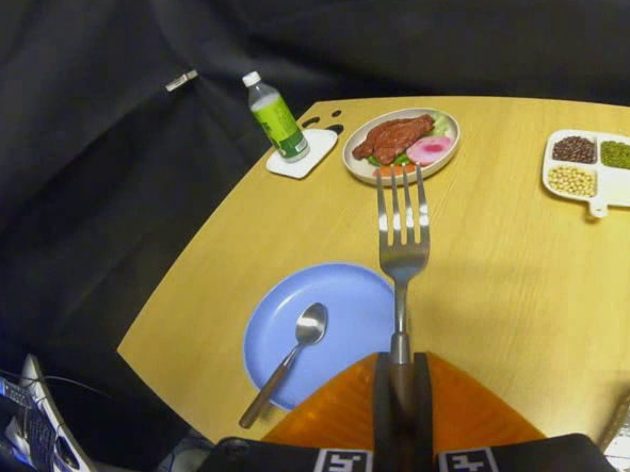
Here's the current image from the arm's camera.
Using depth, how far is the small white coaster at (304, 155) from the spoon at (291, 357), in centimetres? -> 44.8 cm
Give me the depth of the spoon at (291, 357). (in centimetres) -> 36.4 cm
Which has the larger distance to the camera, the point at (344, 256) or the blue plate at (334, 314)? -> the point at (344, 256)
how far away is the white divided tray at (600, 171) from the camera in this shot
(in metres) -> 0.342 m
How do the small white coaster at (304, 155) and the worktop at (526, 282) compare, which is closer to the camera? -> the worktop
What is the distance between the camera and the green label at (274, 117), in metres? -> 0.603 m
